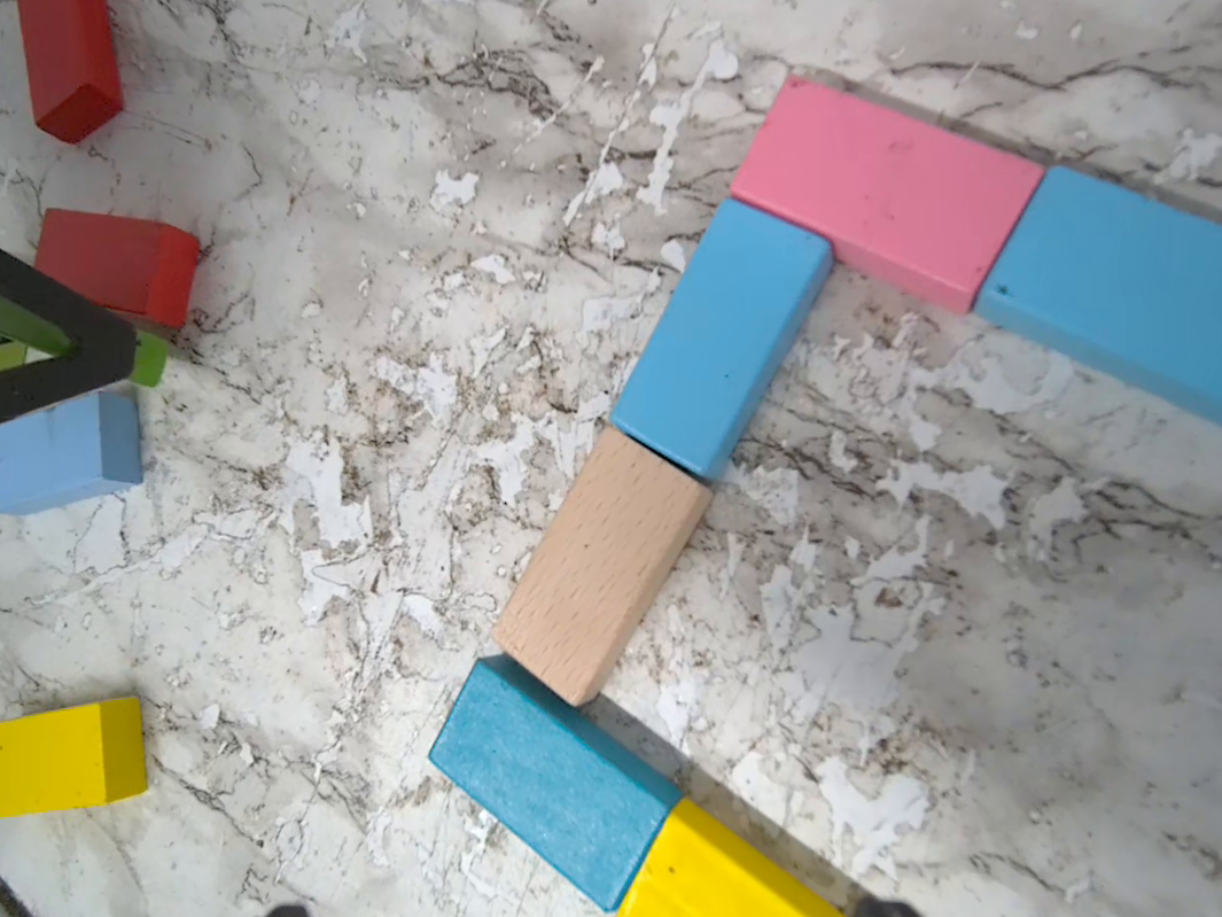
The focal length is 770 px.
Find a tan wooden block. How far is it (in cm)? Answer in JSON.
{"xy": [635, 504], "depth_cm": 18.7}
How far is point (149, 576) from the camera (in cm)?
26.3
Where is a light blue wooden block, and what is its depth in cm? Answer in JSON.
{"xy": [1154, 294], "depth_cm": 15.2}
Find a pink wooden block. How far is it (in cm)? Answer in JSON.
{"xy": [910, 197], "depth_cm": 16.9}
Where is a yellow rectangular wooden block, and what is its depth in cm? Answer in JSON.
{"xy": [718, 915], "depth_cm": 17.3}
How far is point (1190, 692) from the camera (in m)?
0.157
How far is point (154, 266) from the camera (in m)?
0.251
